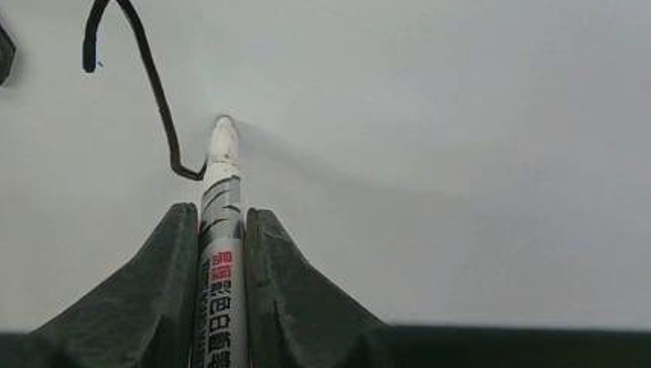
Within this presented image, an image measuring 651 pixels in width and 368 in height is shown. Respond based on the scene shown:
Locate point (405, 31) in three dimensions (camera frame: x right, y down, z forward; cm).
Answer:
(2.3, -4.6, 20.1)

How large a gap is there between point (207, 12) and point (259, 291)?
0.109 m

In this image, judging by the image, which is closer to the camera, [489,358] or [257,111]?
[489,358]

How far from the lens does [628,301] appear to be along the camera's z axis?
11.44 inches

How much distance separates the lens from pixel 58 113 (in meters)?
0.185

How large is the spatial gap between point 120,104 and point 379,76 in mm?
80

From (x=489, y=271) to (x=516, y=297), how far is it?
20 mm

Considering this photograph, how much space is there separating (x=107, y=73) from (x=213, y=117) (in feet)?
0.115

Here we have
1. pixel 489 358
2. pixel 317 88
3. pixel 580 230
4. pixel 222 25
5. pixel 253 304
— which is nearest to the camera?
pixel 489 358

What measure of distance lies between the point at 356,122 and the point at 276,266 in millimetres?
116

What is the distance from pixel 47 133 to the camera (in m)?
0.188

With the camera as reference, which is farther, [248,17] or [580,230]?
[580,230]

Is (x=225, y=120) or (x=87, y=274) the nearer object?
(x=225, y=120)

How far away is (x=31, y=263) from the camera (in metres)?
0.211

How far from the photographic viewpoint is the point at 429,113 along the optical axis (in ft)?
0.721

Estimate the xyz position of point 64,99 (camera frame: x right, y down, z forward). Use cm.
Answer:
(-7.6, -2.5, 18.3)

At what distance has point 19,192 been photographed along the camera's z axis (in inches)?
7.72

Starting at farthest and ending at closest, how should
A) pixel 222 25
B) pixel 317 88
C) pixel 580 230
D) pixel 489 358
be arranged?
1. pixel 580 230
2. pixel 317 88
3. pixel 222 25
4. pixel 489 358

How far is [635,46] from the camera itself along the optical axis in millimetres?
225

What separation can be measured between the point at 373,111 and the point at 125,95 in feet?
0.256

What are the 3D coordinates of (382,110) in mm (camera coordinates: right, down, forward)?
(17, -24, 215)

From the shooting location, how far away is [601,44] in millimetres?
221

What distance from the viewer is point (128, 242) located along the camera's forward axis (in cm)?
21.6
